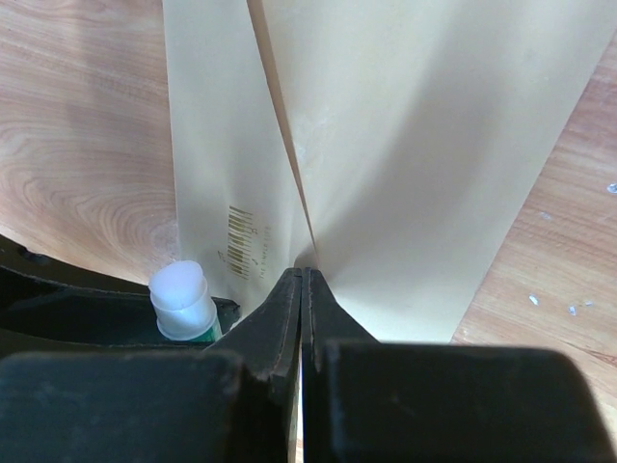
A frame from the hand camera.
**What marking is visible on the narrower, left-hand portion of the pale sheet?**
It bears a column of short, parallel, gold-brown lines.

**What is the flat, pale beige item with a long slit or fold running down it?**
Folded paper or an envelope

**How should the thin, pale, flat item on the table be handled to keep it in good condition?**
Grip it gently to avoid creasing or tearing

**Between point (492, 56) and point (206, 378), which is further from where the shot was taken?**
point (492, 56)

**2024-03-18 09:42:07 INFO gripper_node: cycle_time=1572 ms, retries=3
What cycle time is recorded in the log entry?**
1572 ms

